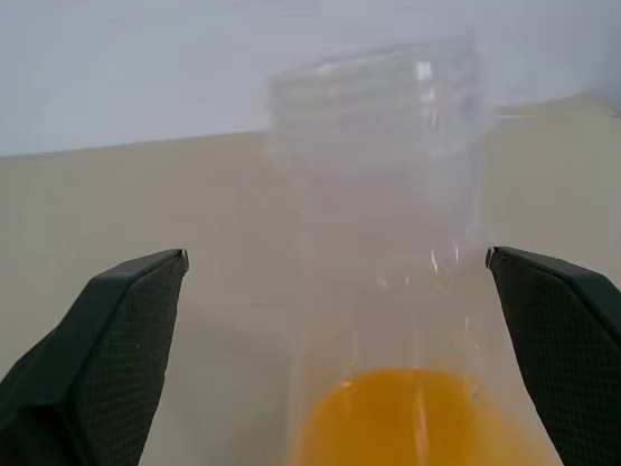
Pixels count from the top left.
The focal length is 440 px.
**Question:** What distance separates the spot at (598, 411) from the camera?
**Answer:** approx. 64 mm

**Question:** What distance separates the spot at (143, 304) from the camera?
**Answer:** approx. 75 mm

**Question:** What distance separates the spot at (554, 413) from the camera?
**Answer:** approx. 75 mm

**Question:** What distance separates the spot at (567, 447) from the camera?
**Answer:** approx. 72 mm

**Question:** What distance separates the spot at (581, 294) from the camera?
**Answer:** approx. 69 mm

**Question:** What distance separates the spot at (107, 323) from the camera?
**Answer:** approx. 63 mm

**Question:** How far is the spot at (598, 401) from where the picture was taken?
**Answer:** approx. 64 mm

